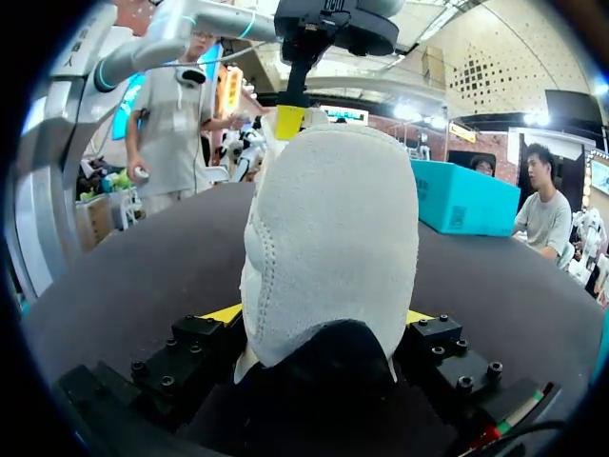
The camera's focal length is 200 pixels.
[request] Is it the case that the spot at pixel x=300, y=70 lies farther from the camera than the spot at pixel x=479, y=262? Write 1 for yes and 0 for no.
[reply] 0
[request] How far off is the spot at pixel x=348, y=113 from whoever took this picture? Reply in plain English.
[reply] Its depth is about 5.86 m.
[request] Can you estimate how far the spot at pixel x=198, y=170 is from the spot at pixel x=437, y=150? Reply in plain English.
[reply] 5.99 m
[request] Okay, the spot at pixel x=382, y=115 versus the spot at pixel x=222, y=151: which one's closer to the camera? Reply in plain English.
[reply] Pretty sure it's the spot at pixel x=222, y=151.
